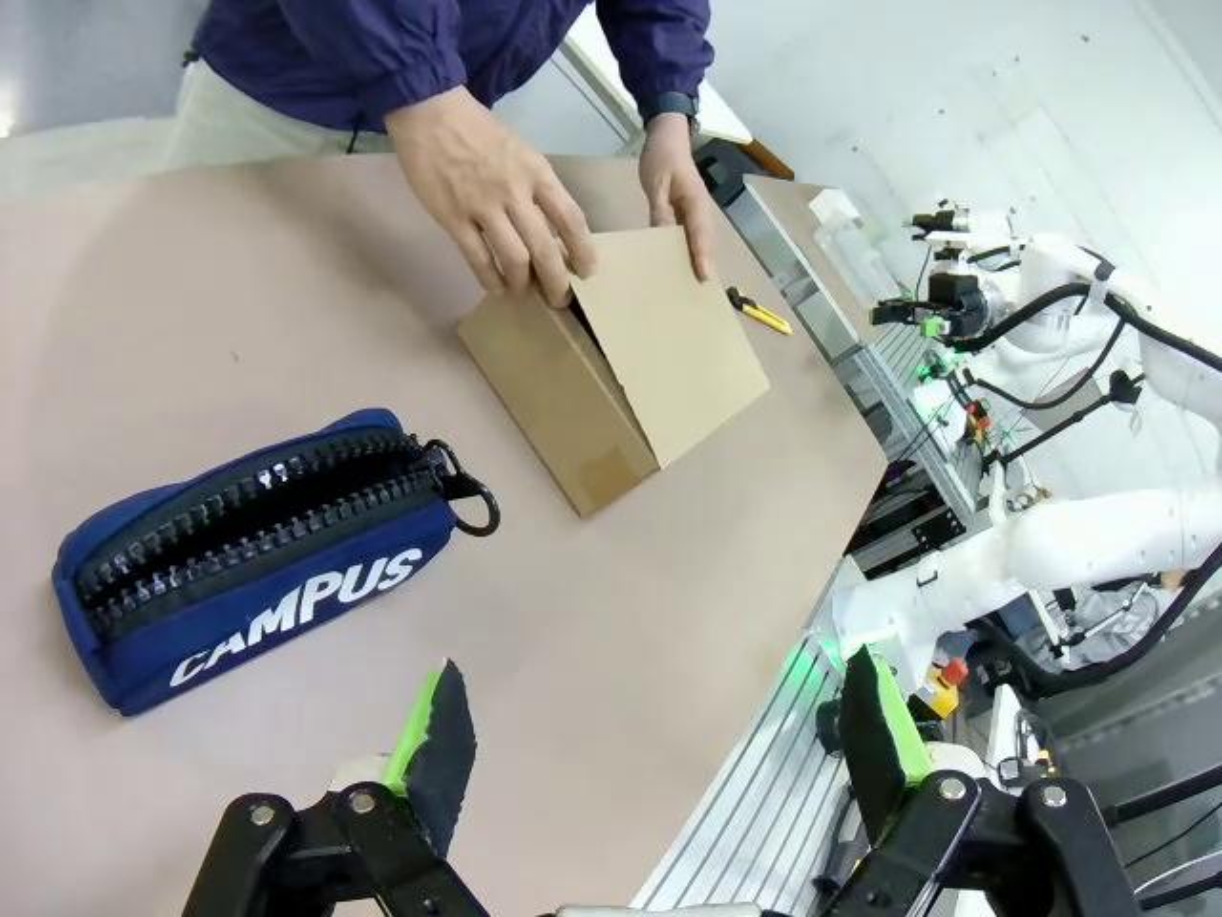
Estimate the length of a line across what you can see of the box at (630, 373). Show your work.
Actual size ≈ 14.3 cm
Endpoints: (575, 288), (682, 453)
Size in the image = √((682 − 575)² + (453 − 288)²) = 197 px
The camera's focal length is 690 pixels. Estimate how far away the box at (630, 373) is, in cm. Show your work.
Depth = focal length × actual size ÷ size in the image = 690 × 14.3 ÷ 197 = 50.1 cm
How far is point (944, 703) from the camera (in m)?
0.99
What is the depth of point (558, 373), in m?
0.48
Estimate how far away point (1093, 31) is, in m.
2.12
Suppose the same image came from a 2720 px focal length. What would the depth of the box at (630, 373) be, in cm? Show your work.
Depth = focal length × actual size ÷ size in the image = 2720 × 14.3 ÷ 197 = 197.4 cm
